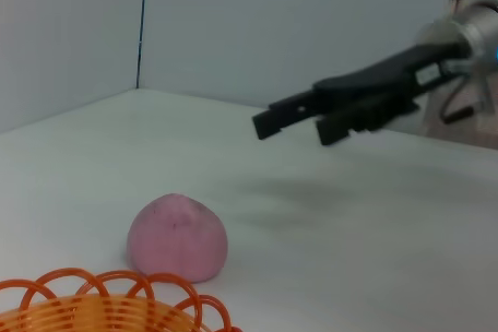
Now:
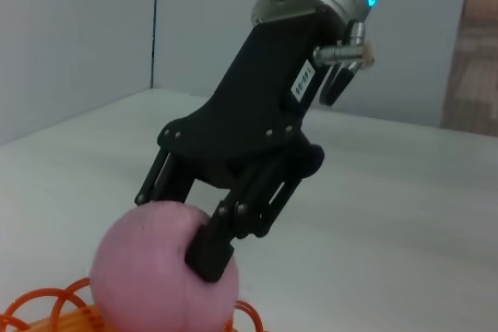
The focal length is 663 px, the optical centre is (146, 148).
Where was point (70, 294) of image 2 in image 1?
[40, 285]
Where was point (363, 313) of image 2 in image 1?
[334, 314]
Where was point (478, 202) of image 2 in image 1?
[454, 209]
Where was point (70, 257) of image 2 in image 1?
[45, 251]
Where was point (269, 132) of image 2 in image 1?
moved
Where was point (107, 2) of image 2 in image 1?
[94, 1]
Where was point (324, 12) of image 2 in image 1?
moved
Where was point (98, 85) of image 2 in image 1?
[83, 83]
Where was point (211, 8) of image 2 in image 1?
[198, 10]
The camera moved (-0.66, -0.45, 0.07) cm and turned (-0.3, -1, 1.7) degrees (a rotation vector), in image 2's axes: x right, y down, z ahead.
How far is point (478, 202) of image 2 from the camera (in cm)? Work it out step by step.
Match in image 1: (454, 209)
Lens distortion: small
Corrected for the turn = (454, 209) rotated by (0.3, 1, -1.7) degrees = (470, 197)
Shift in x = 470 − 478 = -8 px, too small to triangulate
Depth by eye ≈ 56.0 cm
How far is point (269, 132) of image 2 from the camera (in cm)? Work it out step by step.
Match in image 1: it moved, so can't triangulate
Depth by eye ≈ 28.2 cm
